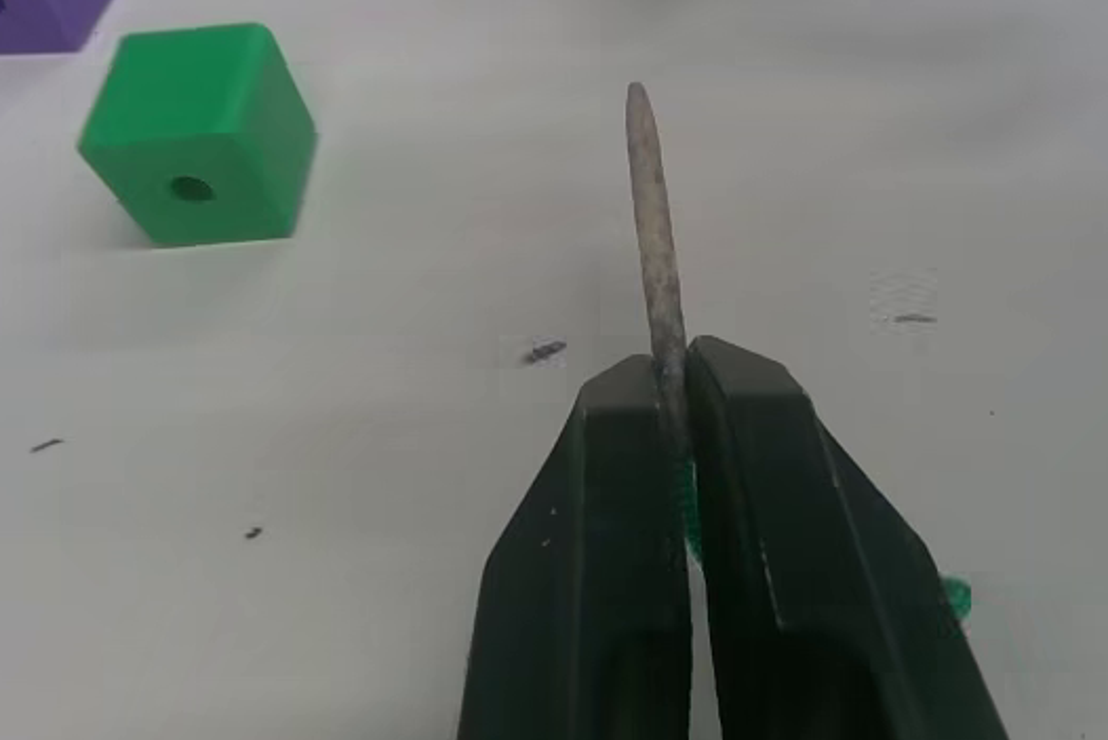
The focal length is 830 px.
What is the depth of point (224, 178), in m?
0.146
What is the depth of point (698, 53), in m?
0.179
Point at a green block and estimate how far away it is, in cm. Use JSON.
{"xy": [201, 127], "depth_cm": 13.9}
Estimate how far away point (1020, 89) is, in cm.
16.8
